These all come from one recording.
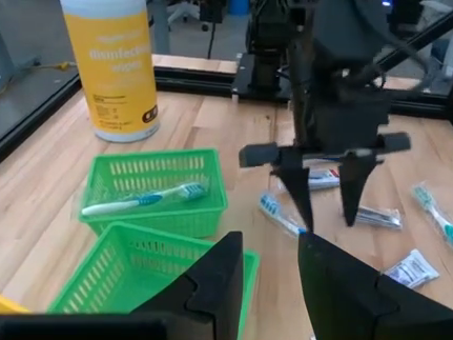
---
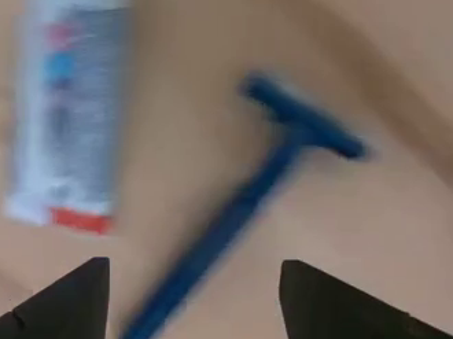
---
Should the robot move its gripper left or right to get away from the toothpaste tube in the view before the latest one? left
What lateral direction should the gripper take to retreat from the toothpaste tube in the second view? right
